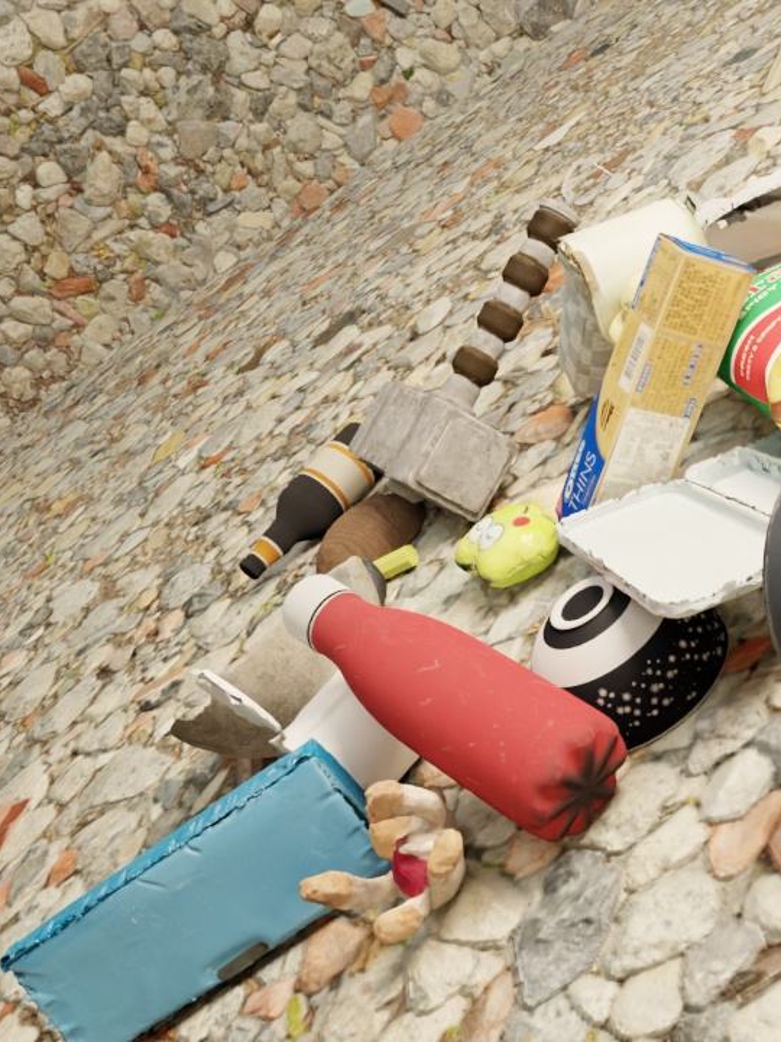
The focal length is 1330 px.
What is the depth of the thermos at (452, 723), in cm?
75.6
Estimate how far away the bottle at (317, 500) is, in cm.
126.6
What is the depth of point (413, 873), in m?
0.694
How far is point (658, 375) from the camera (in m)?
0.846
